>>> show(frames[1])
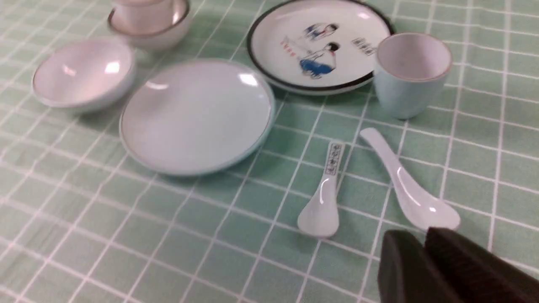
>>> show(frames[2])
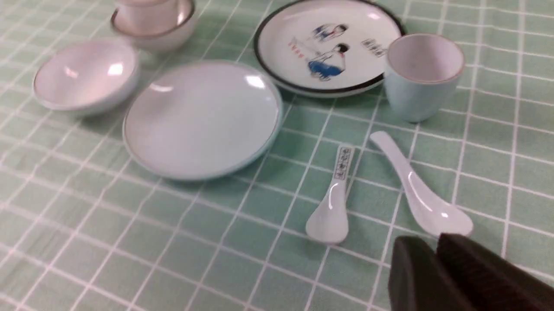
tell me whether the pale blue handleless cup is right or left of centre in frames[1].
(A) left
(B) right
B
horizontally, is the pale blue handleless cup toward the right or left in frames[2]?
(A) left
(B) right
B
